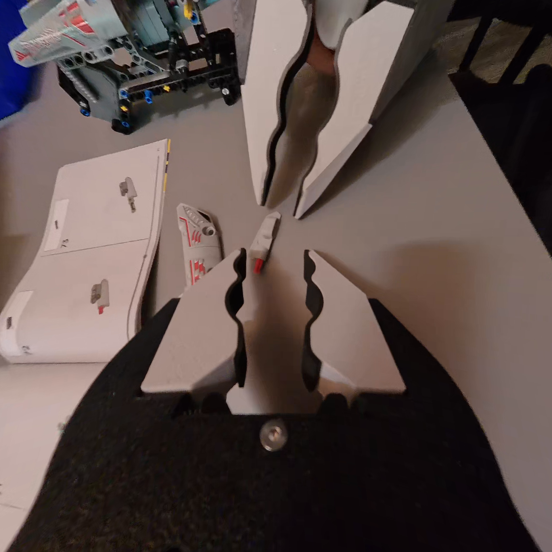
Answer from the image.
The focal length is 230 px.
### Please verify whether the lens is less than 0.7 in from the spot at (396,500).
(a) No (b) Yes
(a)

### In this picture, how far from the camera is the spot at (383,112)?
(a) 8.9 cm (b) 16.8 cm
(b)

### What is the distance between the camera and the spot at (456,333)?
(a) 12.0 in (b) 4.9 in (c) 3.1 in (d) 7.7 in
(b)

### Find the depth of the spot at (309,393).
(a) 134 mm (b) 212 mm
(a)

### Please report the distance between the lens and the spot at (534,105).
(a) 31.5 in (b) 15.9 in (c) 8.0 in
(c)

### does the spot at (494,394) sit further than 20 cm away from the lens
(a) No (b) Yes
(a)

